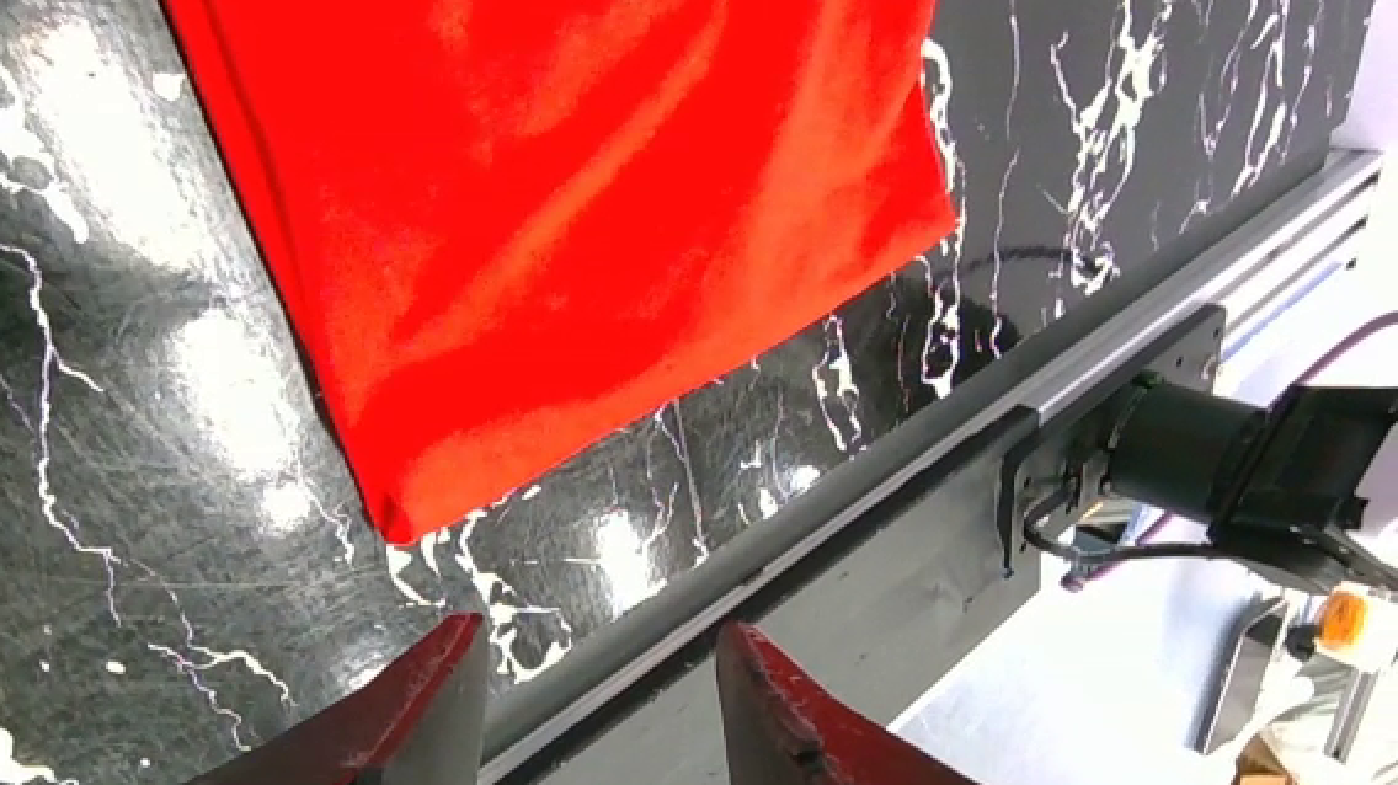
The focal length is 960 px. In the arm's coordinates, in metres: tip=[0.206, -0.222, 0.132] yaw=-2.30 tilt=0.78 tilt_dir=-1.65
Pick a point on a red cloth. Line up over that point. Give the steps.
Red cloth: at (557, 163)
Going straight down, the gripper lands at: (298, 426)
Offset right in the picture ≈ 0.066 m
Offset up in the picture ≈ 0.061 m
Picture right, in the arm's axes = (cos(yaw), sin(yaw)) = (cos(-2.30), sin(-2.30)) = (-0.666, -0.746)
Picture up, in the arm's axes = (-sin(yaw), cos(yaw)) = (0.746, -0.666)
Move = offset right × picture right + offset up × picture up = 0.066 × (-0.666, -0.746) + 0.061 × (0.746, -0.666) = (0.002, -0.090) m
Goal = tip + move = (0.206, -0.222) + (0.002, -0.090) = (0.208, -0.312) m
Length of the move = √(0.002² + (-0.090)²) = 0.090 m
Lined up before moving (within 0.02 m)? 0.090 ≥ 0.02, so no
